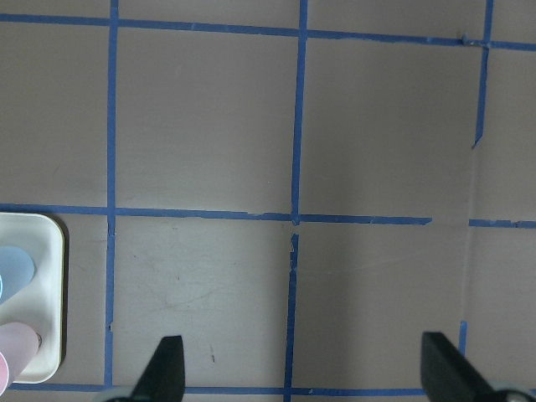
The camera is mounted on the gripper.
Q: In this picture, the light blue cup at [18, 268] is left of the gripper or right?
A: The answer is left.
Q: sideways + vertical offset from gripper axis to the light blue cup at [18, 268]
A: To center the light blue cup at [18, 268] on the tool axis, the gripper moves 31.6 centimetres to the left and 5.5 centimetres down.
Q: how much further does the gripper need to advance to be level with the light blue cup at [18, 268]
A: The light blue cup at [18, 268] is 29.5 centimetres ahead.
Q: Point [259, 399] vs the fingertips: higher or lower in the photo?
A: Point [259, 399] is lower in the photo.
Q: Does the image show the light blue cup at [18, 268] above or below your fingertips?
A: In the image, the light blue cup at [18, 268] is above the fingertips.
